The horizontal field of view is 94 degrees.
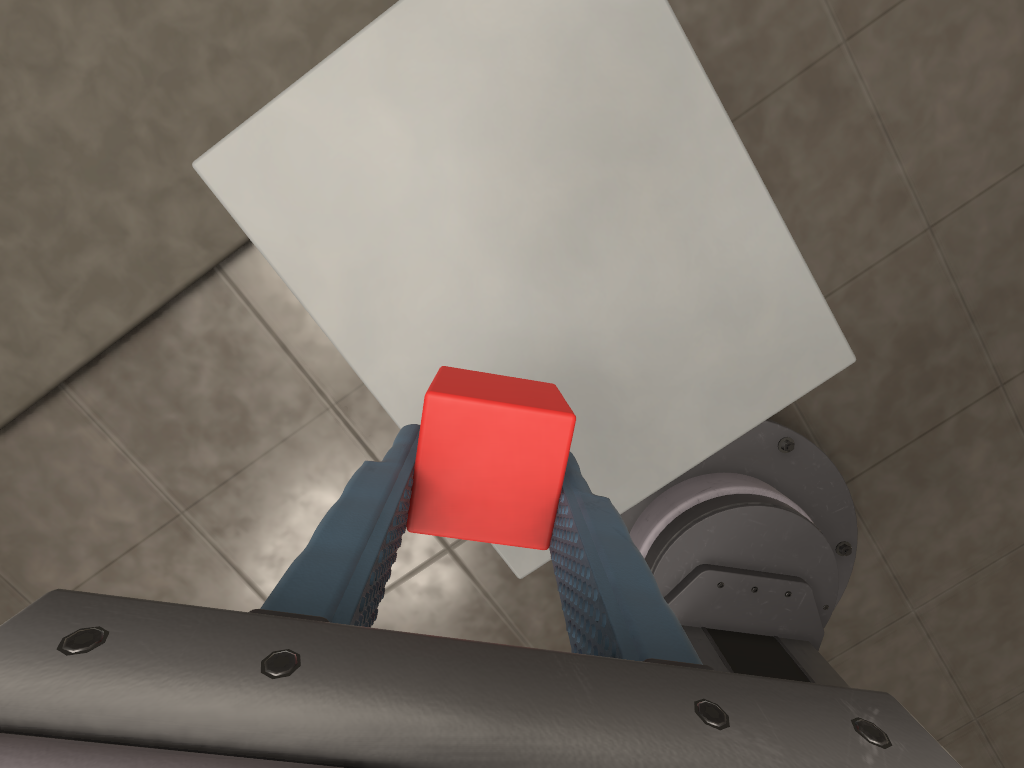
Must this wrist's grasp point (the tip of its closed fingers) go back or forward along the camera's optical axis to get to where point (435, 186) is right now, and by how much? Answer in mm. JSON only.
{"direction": "forward", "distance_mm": 83}

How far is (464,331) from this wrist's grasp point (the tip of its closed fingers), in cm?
12.4

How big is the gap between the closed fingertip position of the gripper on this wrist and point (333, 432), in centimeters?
60.6

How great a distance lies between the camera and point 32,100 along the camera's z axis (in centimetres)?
61.4

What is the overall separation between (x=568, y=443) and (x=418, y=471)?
50mm

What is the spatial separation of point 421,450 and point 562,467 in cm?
4.7

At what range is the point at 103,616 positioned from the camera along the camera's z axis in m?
0.06

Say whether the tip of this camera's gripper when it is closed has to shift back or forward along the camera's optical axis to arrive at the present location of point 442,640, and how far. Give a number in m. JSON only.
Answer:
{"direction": "back", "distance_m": 0.134}

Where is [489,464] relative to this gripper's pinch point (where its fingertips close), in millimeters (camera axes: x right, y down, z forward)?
(4, -7, -47)

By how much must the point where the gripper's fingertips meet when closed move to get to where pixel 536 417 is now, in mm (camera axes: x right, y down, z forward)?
(20, -23, -50)

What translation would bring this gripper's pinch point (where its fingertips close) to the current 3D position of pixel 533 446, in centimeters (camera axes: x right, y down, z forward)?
(1.9, -1.3, -4.8)

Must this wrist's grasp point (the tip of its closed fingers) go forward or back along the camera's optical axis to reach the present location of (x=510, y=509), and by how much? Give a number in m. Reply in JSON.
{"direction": "back", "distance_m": 0.043}

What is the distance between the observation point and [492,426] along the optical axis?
0.16 metres

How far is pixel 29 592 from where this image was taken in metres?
0.78

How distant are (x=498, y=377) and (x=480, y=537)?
0.06 meters

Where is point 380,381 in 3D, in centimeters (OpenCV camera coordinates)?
(-8.5, -0.2, 31.2)

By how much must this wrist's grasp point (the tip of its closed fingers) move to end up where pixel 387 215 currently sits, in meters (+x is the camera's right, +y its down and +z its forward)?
(-0.064, -0.135, 0.085)

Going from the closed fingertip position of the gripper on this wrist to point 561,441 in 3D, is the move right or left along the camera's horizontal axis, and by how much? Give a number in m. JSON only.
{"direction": "right", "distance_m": 0.028}

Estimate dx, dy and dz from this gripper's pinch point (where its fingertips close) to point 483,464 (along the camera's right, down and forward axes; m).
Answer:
(0.002, -0.007, -0.047)

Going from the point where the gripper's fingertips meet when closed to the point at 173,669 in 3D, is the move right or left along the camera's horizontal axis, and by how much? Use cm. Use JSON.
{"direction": "left", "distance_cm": 2.9}
